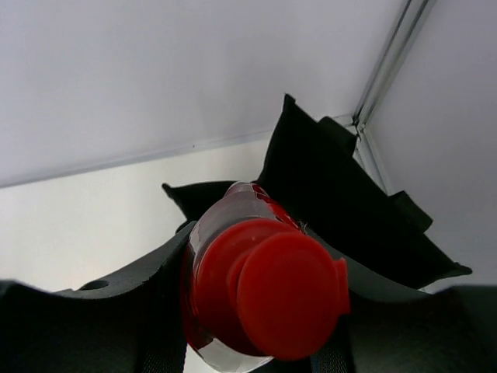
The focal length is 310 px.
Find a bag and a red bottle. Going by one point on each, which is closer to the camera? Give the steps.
Bag: at (334, 194), depth ≈ 34.4 cm
Red bottle: at (260, 291), depth ≈ 6.1 cm
Depths: 6.1 < 34.4
Closer to the camera: red bottle
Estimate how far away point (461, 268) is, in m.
0.268
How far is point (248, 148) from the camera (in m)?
0.662
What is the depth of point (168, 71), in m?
0.474
